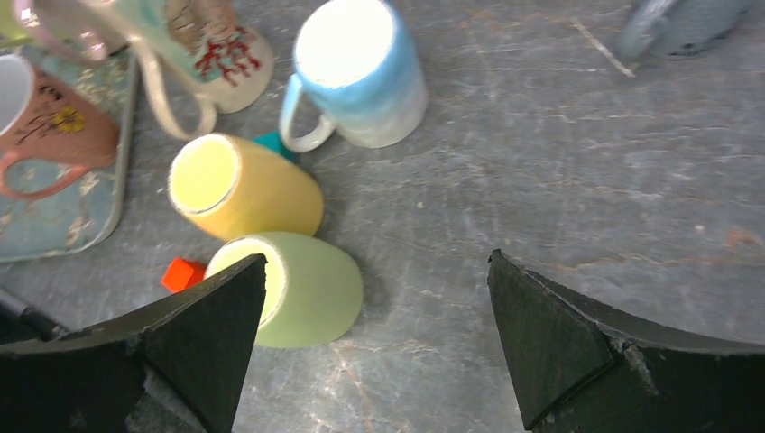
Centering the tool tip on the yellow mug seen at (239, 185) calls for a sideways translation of 8.8cm left.
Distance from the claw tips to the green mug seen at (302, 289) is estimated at 9.6cm.
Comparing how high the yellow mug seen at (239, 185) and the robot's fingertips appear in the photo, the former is higher.
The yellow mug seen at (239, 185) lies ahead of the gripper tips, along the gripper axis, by 9.0cm.
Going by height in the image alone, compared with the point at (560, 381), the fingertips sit higher.
